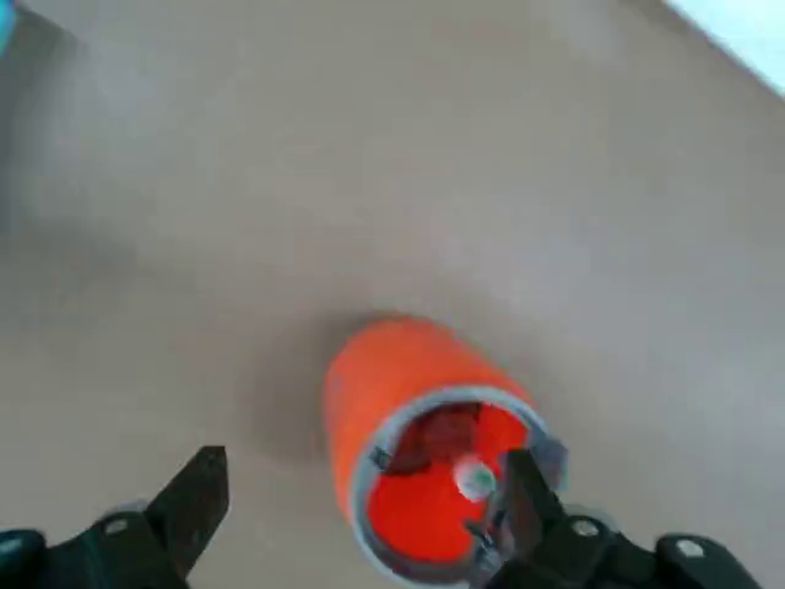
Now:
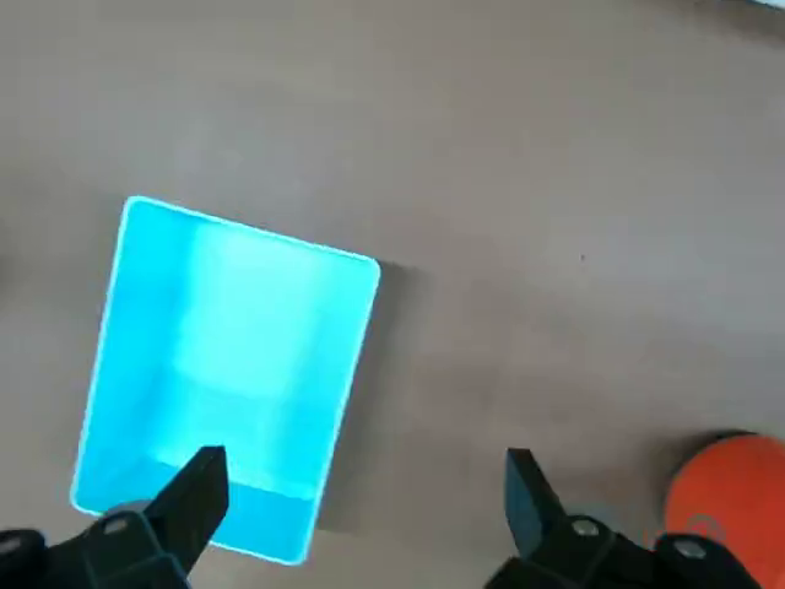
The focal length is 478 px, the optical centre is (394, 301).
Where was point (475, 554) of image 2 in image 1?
[110, 412]
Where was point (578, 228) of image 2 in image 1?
[290, 59]
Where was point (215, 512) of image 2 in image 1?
on the gripper
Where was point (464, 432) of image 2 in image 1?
[118, 262]
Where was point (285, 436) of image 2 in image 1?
out of view
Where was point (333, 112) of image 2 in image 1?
out of view
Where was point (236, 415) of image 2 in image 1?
out of view
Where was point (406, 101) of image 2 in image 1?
out of view
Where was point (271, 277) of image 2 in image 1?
out of view
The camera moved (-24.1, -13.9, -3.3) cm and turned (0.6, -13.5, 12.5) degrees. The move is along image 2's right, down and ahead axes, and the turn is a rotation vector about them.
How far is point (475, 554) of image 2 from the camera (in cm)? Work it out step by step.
In image 1: (110, 412)
Lens distortion: small
Without the rotation = (110, 412) rotated by (-0.6, 13.5, -12.5) degrees = (272, 448)
Disparity in x = 272 - 475 = -203 px
Pixels from centre = 272 - 394 = -122 px
Depth = (focal length * move right - pixels from centre * move ahead) / disparity = (478 * (-24.1) - (-122) * (-3.3)) / (-203) = (-11519.8 - 402.6) / (-203) = -11922.4 / (-203) = 58.7 cm
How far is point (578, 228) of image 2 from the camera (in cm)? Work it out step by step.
In image 1: (290, 59)
Lens distortion: small
Without the rotation = (290, 59) rotated by (-0.6, 13.5, -12.5) degrees = (356, 89)
Disparity in x = 356 - 578 = -222 px
Pixels from centre = 356 - 394 = -38 px
Depth = (focal length * move right - pixels from centre * move ahead) / disparity = (478 * (-24.1) - (-38) * (-3.3)) / (-222) = (-11519.8 - 125.4) / (-222) = -11645.2 / (-222) = 52.5 cm
